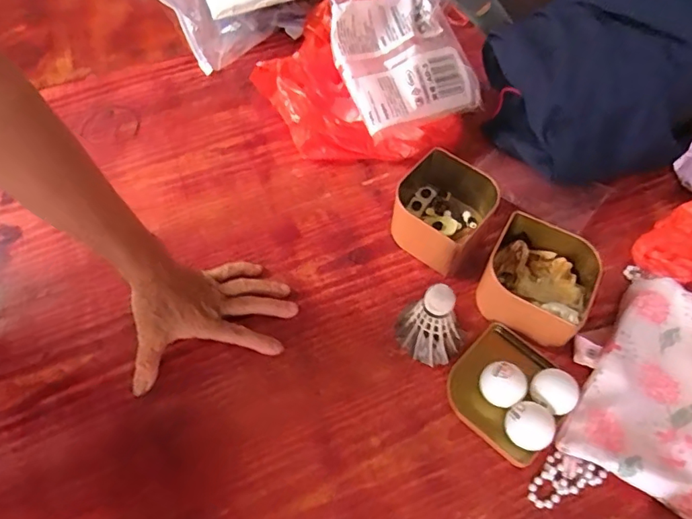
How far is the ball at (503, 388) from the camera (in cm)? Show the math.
Edges: (478, 385), (528, 385)
True size ≈ 4.5 cm
Size in pixels = 528 − 478 = 50 px
Focal length ≈ 510 px
Depth = focal length × true size / size in pixels = 510 × 4.5 / 50 = 45.9 cm
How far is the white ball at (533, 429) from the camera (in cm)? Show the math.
Edges: (503, 426), (556, 426)
True size ≈ 4.5 cm
Size in pixels = 556 − 503 = 53 px
Depth = focal length × true size / size in pixels = 510 × 4.5 / 53 = 43.3 cm
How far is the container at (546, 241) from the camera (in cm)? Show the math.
Edges: (566, 230), (521, 335)
True size ≈ 11.4 cm
Size in pixels = √((566 − 521)² + (335 − 230)²) = 114 px
Depth = focal length × true size / size in pixels = 510 × 11.4 / 114 = 51.0 cm
